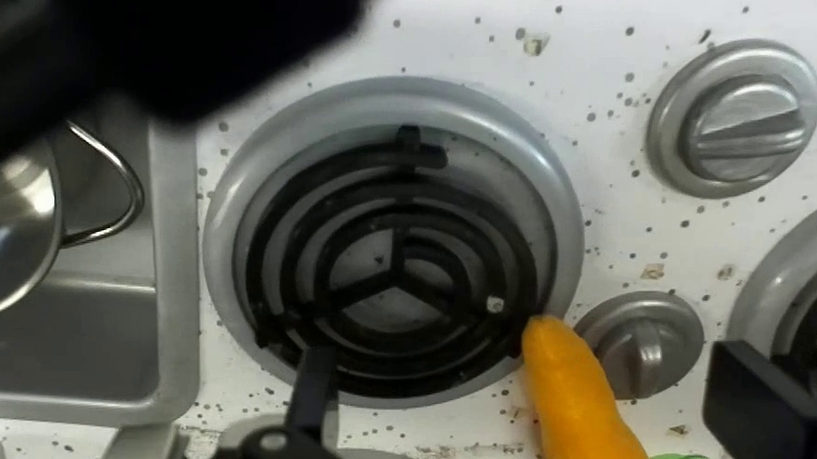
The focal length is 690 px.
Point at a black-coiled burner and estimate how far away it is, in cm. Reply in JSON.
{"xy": [453, 234], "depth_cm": 22.5}
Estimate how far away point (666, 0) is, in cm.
19.1
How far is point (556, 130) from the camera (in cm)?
21.2
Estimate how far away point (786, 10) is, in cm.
19.4
